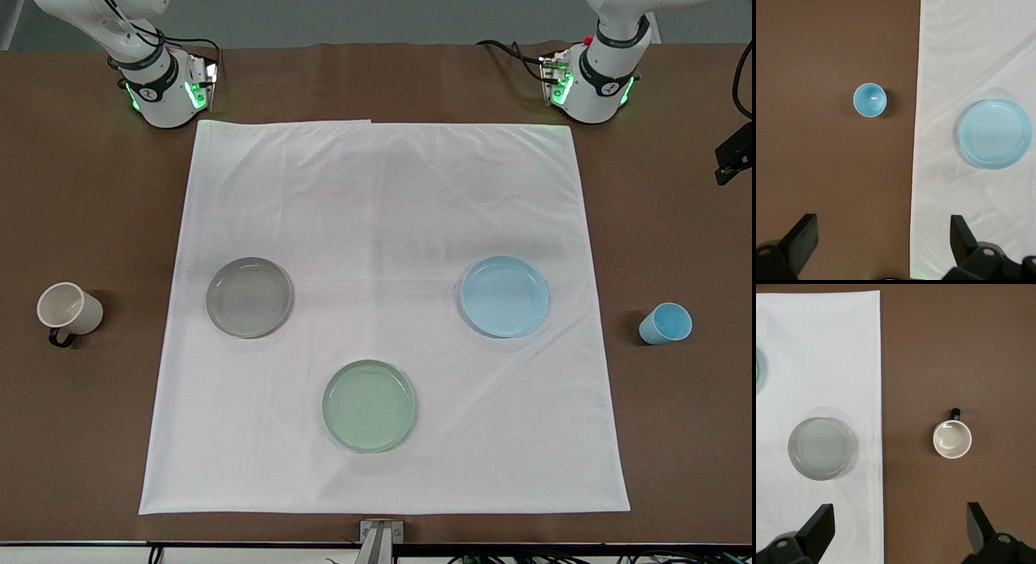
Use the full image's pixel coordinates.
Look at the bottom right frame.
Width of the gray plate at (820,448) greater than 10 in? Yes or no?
no
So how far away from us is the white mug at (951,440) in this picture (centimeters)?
Its depth is about 63.8 cm.
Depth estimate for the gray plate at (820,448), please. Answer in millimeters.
It's about 650 mm away.
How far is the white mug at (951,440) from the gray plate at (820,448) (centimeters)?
Best guess: 37.6 cm.
